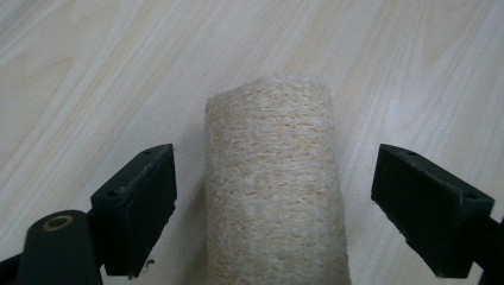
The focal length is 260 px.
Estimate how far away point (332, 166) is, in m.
0.081
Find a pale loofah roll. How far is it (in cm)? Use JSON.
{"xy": [277, 244], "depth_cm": 7.0}
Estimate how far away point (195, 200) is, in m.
0.119
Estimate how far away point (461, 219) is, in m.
0.062
